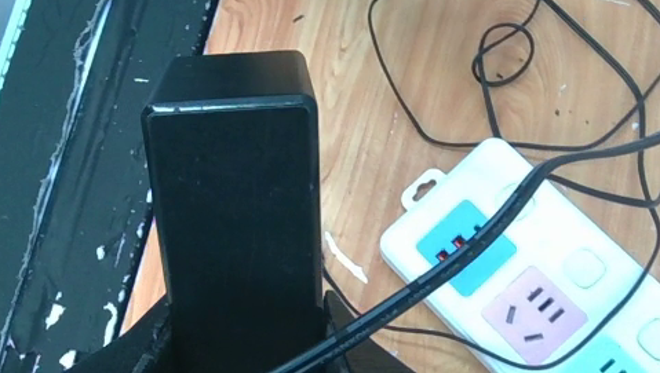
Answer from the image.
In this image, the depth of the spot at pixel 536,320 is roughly 10.6 in.
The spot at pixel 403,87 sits 13.1 in from the camera.
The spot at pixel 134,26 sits 14.1 in from the camera.
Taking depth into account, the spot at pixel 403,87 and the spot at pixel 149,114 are 9.9 in apart.
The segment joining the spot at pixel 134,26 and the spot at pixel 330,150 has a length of 5.7 in.
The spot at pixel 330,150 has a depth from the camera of 12.9 in.
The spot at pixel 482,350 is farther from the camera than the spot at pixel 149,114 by 6.7 in.
